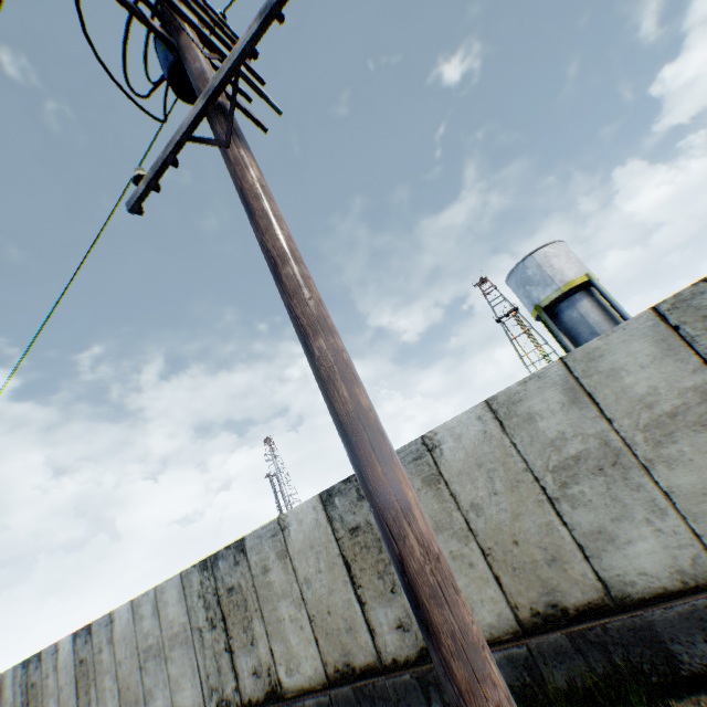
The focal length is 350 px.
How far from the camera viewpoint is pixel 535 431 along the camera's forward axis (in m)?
5.08

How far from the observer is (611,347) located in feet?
15.6

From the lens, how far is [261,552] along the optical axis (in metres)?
7.50

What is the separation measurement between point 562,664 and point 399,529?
16.7 feet

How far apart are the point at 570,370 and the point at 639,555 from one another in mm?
2343

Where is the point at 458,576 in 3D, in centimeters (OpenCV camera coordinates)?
(159, 336, 534)

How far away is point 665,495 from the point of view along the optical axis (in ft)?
13.9

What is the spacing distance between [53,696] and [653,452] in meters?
17.8

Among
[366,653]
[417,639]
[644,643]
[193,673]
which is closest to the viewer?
[644,643]

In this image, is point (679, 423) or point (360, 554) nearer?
point (679, 423)

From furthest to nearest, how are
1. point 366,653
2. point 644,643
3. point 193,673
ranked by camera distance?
point 193,673 > point 366,653 > point 644,643

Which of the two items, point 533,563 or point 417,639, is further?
point 417,639

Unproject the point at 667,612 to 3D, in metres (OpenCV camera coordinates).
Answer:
(3.60, 2.97, 4.05)

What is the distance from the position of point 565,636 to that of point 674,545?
5.83ft

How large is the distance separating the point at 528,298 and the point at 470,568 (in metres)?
20.5

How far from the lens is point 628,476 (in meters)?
4.45

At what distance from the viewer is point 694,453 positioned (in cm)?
416

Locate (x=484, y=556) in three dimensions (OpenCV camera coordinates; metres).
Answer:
(1.92, 2.98, 5.20)

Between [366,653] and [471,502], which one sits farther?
[366,653]

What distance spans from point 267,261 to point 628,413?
490 cm

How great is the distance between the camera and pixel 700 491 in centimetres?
408

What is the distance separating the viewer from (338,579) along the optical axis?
6.42m

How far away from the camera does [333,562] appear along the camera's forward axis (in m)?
6.53
